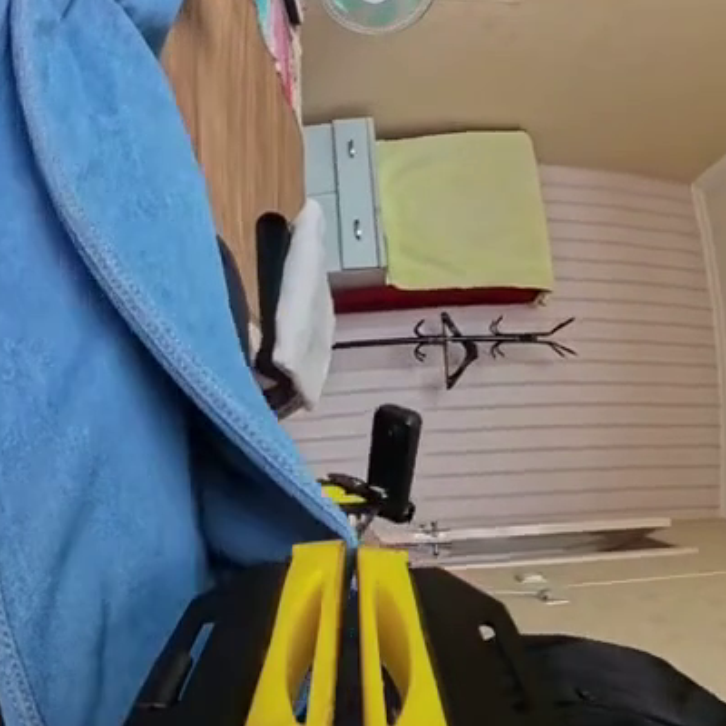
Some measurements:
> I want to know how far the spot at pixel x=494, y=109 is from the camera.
The spot at pixel x=494, y=109 lies at roughly 2.9 m from the camera.
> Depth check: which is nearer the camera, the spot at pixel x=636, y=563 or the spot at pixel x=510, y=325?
Between the spot at pixel x=636, y=563 and the spot at pixel x=510, y=325, the one closer to the camera is the spot at pixel x=636, y=563.
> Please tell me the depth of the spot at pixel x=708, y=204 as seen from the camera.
The spot at pixel x=708, y=204 lies at roughly 3.2 m from the camera.
